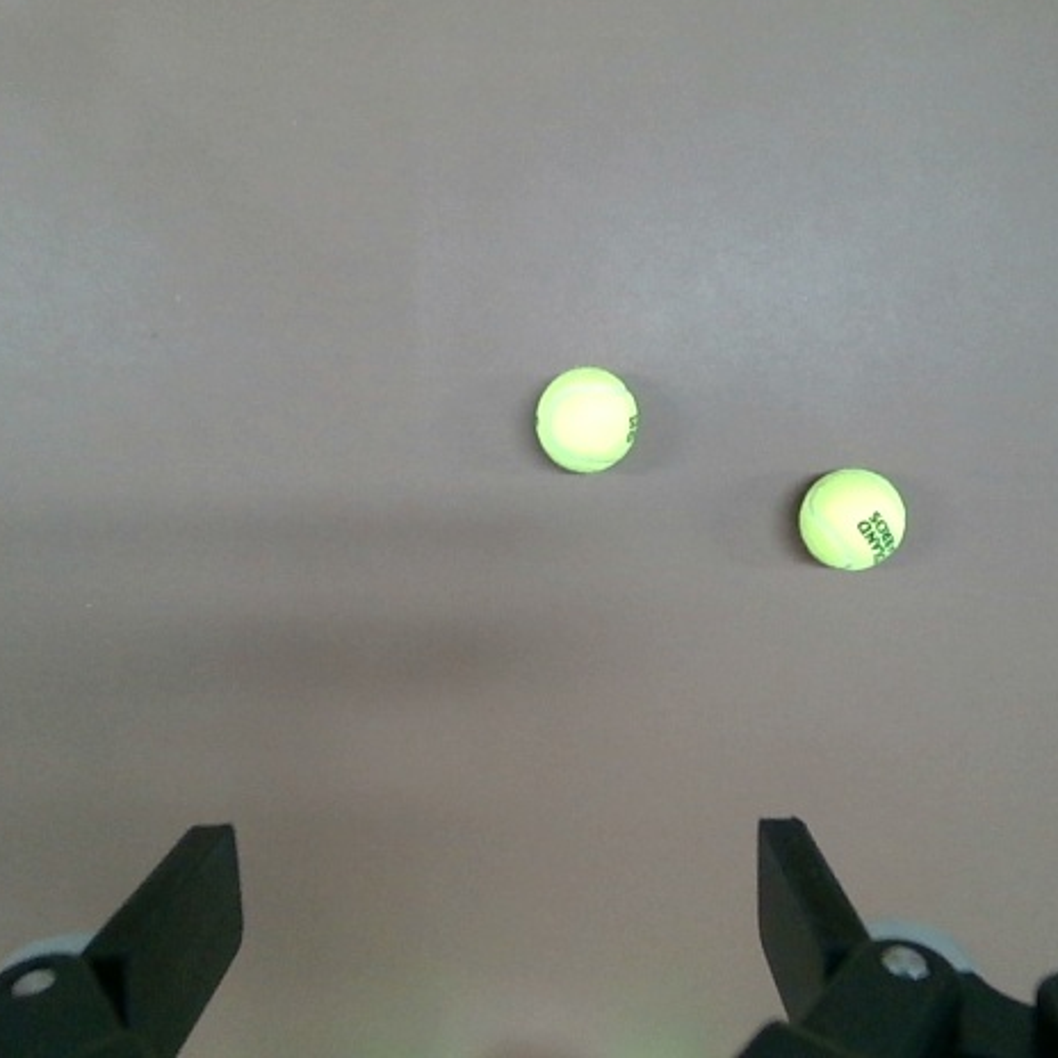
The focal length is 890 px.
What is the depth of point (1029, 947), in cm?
66.5
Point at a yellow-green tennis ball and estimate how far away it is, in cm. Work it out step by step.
Position in the image: (584, 409)
Edges: (587, 368), (587, 473)
Span in the image = 473 - 368 = 105 px
Physical span: about 6.8 cm
Depth = focal length * physical span / span in the image = 890 * 6.8 / 105 = 57.6 cm
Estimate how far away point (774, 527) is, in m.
0.627
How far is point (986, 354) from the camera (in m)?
0.603
